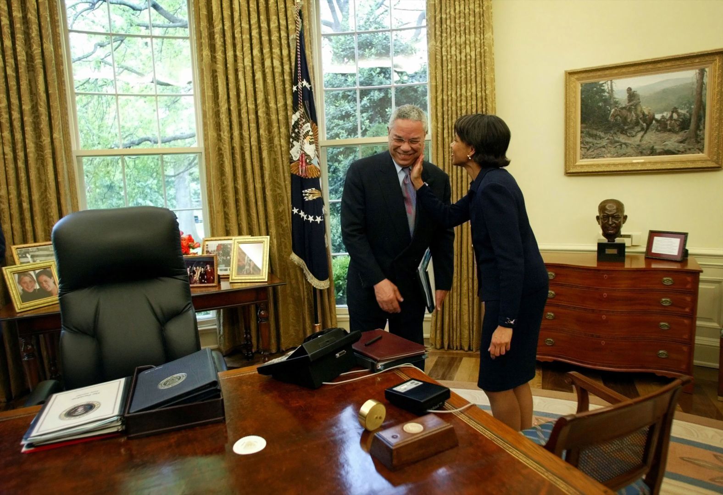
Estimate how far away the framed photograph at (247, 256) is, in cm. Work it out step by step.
Edges: (249, 236), (249, 282)
True span across the view ~ 32.0 cm
Span in pixels = 282 - 236 = 46 px
Focal length ~ 470 px
Depth = focal length * true span / span in pixels = 470 * 32.0 / 46 = 327.0 cm
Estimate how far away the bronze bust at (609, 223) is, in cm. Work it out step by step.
Edges: (611, 198), (611, 242)
True span across the view ~ 27.6 cm
Span in pixels = 242 - 198 = 44 px
Depth = focal length * true span / span in pixels = 470 * 27.6 / 44 = 294.8 cm
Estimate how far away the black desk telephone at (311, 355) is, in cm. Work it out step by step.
Edges: (279, 380), (360, 332)
True span across the view ~ 28.2 cm
Span in pixels = sqrt((360 - 279)**2 + (380 - 332)**2) = 94 px
Depth = focal length * true span / span in pixels = 470 * 28.2 / 94 = 141.0 cm
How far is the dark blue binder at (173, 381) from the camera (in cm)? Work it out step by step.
Edges: (129, 403), (217, 371)
True span across the view ~ 24.8 cm
Span in pixels = sqrt((217 - 129)**2 + (403 - 371)**2) = 94 px
Depth = focal length * true span / span in pixels = 470 * 24.8 / 94 = 124.0 cm
